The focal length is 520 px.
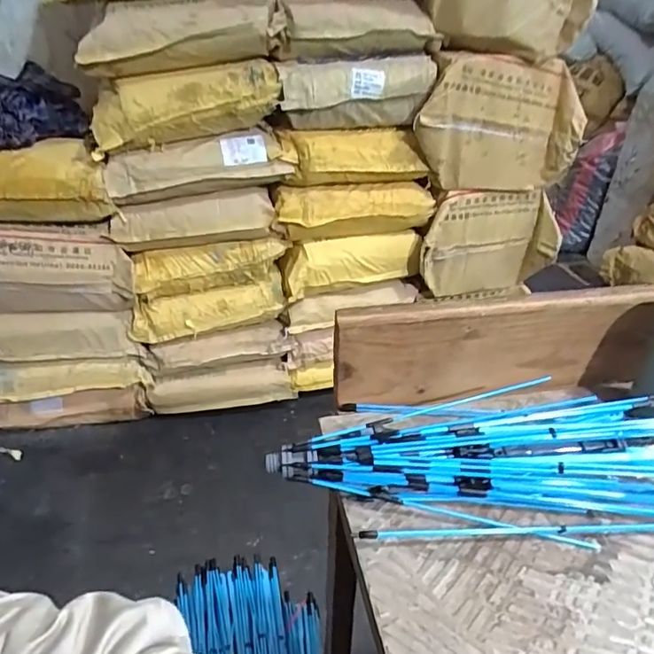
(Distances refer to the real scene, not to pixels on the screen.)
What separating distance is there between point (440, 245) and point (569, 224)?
1278 millimetres

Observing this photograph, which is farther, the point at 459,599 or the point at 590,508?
the point at 590,508

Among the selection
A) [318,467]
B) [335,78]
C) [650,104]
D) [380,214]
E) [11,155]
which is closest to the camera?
[318,467]

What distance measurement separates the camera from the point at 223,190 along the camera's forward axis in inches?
49.84

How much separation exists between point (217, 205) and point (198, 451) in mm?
664

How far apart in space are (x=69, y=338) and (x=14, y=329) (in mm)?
122

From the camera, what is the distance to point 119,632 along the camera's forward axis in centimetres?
25.0

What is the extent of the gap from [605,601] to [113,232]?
1226 mm

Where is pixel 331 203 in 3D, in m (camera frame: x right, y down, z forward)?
(0.012, -0.316, 1.325)

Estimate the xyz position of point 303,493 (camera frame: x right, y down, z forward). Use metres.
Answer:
(-0.056, 0.395, 1.233)

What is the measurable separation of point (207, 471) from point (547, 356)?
3.634 feet

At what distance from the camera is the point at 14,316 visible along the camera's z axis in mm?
1259

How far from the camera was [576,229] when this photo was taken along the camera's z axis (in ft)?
7.766

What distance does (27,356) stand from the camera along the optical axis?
50.96 inches

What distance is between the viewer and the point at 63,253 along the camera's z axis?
1.212 meters

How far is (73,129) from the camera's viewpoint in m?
1.212

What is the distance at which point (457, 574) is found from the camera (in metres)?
0.333

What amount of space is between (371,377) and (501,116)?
1070 mm

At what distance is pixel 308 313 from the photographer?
4.810 feet

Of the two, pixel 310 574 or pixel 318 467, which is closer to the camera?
pixel 318 467

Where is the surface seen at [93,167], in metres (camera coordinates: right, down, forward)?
(-0.518, -0.353, 1.152)

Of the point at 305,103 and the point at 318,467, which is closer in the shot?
the point at 318,467

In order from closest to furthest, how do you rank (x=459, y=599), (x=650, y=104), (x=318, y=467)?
(x=459, y=599) < (x=318, y=467) < (x=650, y=104)
